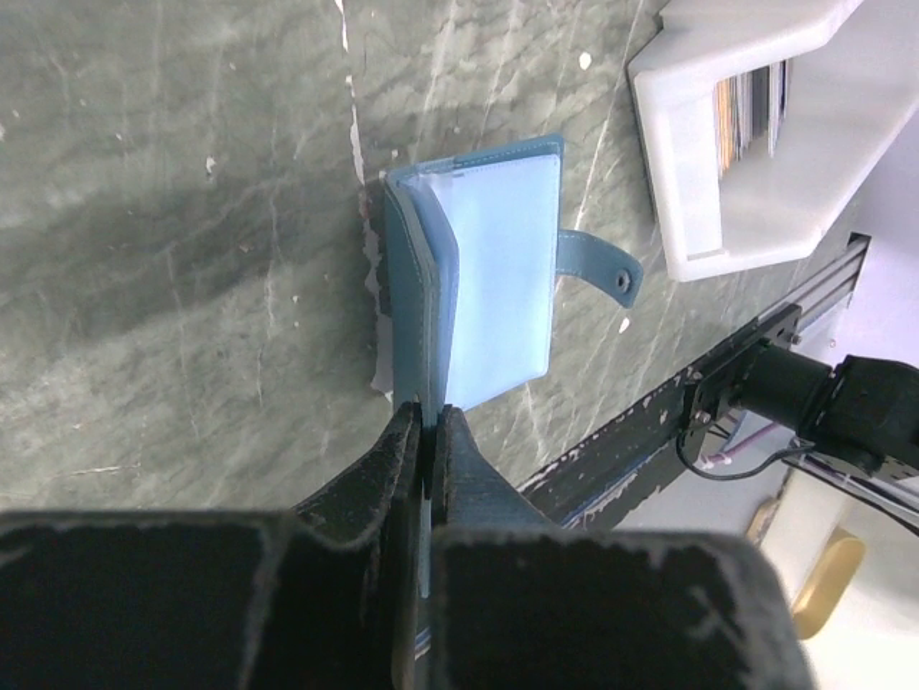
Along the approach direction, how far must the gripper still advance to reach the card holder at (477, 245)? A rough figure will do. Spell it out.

Seven centimetres

